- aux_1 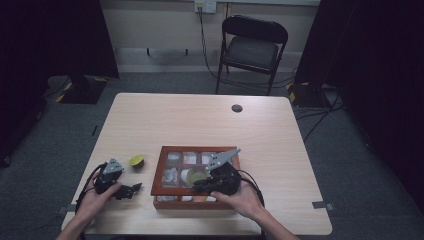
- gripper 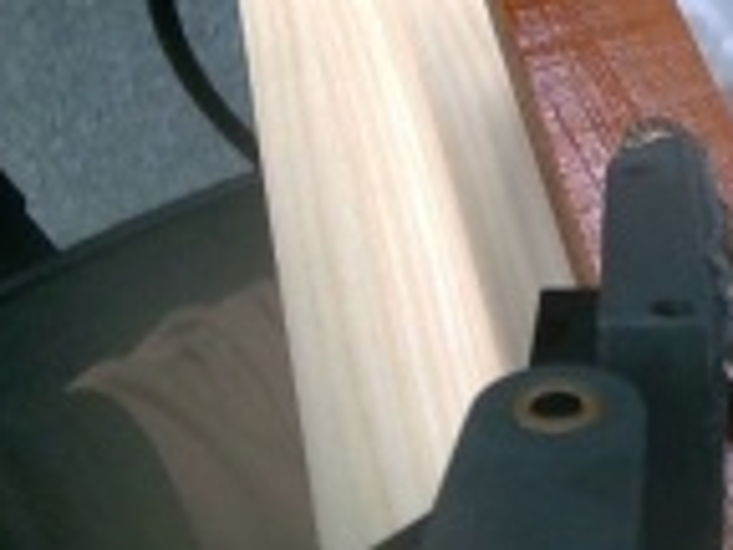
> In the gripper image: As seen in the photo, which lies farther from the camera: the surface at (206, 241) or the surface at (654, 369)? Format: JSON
{"value": "surface at (206, 241)"}
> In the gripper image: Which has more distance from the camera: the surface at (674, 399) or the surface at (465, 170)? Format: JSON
{"value": "surface at (465, 170)"}
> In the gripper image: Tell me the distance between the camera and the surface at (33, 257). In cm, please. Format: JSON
{"value_cm": 51.4}
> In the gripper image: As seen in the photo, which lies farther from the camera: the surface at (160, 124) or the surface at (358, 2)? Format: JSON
{"value": "surface at (160, 124)"}
